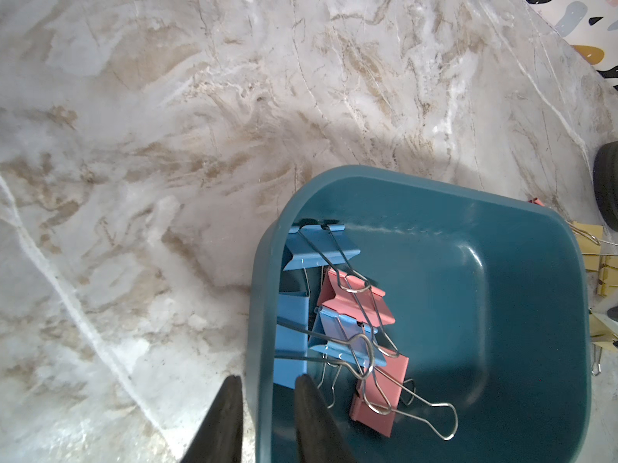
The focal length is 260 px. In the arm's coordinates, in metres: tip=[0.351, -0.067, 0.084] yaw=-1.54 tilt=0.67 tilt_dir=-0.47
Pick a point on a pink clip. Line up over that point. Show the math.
Pink clip: at (334, 298)
Going straight down, the gripper lands at: (228, 336)
Gap right in the image ≈ 0.065 m
Gap up in the image ≈ 0.022 m
Image right, in the arm's axes = (cos(yaw), sin(yaw)) = (cos(-1.54), sin(-1.54)) = (0.031, -1.000)
Image up, in the arm's axes = (-sin(yaw), cos(yaw)) = (1.000, 0.031)
Move = gap right × image right + gap up × image up = 0.065 × (0.031, -1.000) + 0.022 × (1.000, 0.031) = (0.024, -0.064) m
Goal = tip + move = (0.351, -0.067) + (0.024, -0.064) = (0.375, -0.131) m
Distance to move = √(0.024² + (-0.064)²) = 0.068 m
Lined up before the move (within 0.02 m)? 0.068 ≥ 0.02, so no
